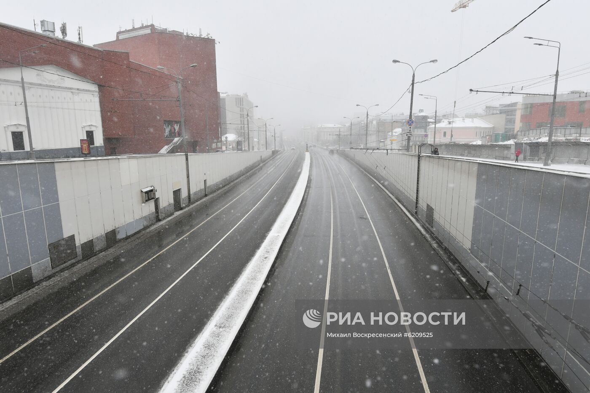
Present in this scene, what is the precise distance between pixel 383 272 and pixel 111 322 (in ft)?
31.3

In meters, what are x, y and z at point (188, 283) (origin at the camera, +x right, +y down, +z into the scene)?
(-3.96, 3.23, 11.78)

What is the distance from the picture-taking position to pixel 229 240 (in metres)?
16.8

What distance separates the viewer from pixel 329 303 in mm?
10258

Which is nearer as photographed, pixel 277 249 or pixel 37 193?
pixel 37 193

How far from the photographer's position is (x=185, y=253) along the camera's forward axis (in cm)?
1485

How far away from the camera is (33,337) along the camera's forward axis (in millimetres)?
8570

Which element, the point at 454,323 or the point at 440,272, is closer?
the point at 454,323

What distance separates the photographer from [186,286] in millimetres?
11500

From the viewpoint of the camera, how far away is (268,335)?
28.6 feet

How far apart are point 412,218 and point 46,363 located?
749 inches

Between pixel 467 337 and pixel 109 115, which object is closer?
pixel 467 337

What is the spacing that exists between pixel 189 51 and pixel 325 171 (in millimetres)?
35730

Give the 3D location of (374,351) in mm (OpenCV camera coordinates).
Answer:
(2003, 3920, 8031)

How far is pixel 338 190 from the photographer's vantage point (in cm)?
3136

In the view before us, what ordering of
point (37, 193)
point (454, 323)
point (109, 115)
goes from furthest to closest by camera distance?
point (109, 115) → point (37, 193) → point (454, 323)

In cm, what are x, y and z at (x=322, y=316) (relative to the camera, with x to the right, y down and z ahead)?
(82, 364, 959)

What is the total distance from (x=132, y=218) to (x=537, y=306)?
60.0 feet

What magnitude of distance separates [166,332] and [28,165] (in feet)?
26.8

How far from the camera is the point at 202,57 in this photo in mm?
60281

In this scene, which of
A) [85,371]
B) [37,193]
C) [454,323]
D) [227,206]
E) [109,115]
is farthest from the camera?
[109,115]

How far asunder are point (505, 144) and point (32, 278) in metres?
43.8

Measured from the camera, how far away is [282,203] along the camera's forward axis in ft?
84.9
